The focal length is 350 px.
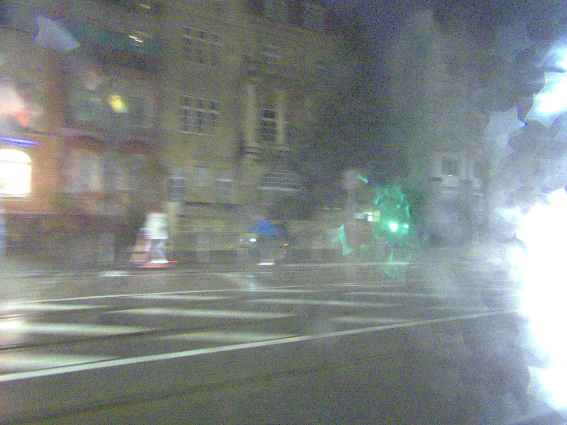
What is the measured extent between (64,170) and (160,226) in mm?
10465

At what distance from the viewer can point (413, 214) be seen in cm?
1944

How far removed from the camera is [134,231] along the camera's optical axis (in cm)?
1424

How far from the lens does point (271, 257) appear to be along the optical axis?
39.2ft

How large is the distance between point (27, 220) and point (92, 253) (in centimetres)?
508

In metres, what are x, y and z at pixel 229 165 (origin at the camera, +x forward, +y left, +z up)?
(21.61, 3.37, 2.83)

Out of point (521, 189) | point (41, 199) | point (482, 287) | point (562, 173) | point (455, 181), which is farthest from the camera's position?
point (562, 173)

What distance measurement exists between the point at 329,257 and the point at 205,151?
11003mm

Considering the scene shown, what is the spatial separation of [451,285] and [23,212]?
1718cm

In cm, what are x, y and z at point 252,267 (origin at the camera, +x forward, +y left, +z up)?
(1159, 102, -177)

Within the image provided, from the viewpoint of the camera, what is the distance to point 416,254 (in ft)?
54.1

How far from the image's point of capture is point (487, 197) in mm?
17551

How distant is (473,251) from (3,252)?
19019 millimetres

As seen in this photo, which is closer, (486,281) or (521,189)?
(486,281)

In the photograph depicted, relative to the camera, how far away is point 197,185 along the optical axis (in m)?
20.7

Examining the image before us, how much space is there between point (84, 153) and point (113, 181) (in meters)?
3.81

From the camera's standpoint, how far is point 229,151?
21.6 meters

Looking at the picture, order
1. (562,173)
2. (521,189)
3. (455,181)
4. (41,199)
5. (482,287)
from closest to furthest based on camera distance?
1. (482,287)
2. (41,199)
3. (455,181)
4. (521,189)
5. (562,173)

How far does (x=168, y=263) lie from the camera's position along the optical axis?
10934 mm

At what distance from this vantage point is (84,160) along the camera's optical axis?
18.4 metres

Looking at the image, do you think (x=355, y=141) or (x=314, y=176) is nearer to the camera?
(x=355, y=141)

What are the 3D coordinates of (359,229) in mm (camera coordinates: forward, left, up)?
(18482, -4021, -855)

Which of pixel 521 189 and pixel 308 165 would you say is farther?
pixel 521 189
